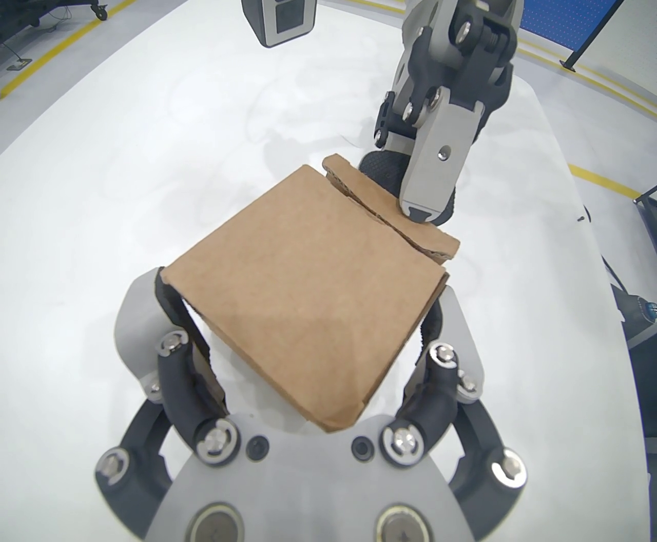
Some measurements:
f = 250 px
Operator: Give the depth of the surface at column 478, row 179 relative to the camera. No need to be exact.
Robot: around 26cm
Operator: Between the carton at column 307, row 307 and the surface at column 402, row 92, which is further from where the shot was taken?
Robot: the surface at column 402, row 92
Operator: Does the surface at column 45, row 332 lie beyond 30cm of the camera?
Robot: no
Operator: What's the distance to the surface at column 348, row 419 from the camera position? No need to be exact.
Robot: around 8cm
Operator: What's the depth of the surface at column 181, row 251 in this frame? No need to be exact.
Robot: around 17cm
